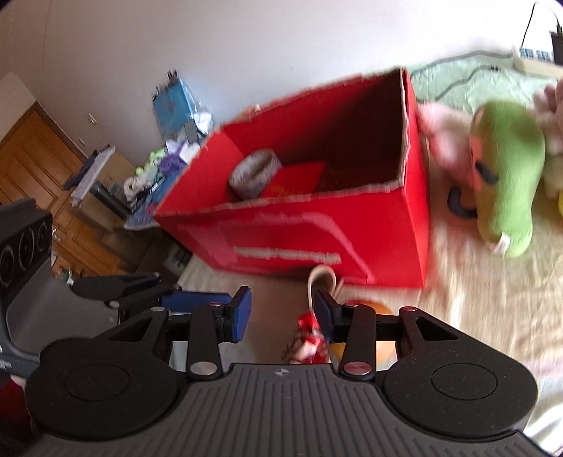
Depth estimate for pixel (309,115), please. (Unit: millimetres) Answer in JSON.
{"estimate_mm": 324}
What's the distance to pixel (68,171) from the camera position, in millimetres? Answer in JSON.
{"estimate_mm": 1841}
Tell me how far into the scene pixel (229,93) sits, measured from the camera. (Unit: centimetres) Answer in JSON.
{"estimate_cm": 81.3}
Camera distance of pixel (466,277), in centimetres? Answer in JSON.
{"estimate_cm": 19.3}
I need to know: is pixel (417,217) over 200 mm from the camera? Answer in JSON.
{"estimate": false}
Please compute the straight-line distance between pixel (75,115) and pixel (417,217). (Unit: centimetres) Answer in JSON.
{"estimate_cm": 216.9}
